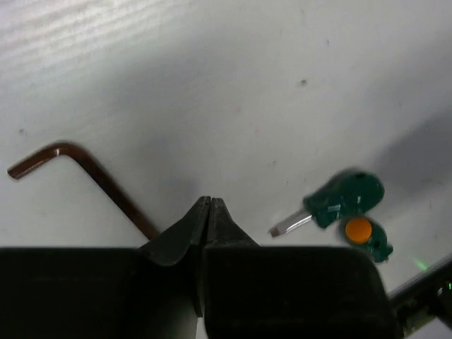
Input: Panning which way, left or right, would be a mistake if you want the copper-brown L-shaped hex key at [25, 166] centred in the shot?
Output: right
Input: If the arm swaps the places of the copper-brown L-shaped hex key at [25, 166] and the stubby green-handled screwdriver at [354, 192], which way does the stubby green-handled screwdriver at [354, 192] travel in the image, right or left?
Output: left
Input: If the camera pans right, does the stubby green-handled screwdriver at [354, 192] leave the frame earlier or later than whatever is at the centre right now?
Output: later
